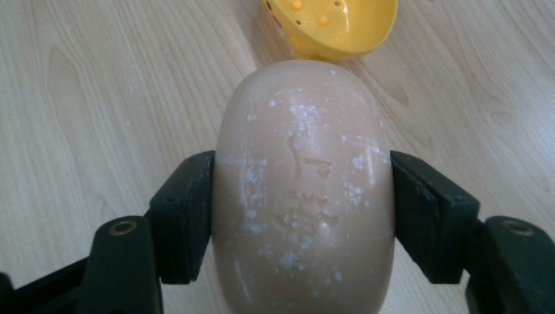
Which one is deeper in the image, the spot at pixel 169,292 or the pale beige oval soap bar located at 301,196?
The more distant is the spot at pixel 169,292.
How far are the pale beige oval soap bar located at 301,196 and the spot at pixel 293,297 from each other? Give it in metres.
Roughly 0.023 m in a straight line.
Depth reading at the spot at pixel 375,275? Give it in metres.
0.070 m.
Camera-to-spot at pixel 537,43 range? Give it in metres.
Depth: 0.216 m.
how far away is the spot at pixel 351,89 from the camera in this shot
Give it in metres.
The depth is 0.080 m.
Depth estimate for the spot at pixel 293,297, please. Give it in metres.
Depth: 0.066 m.
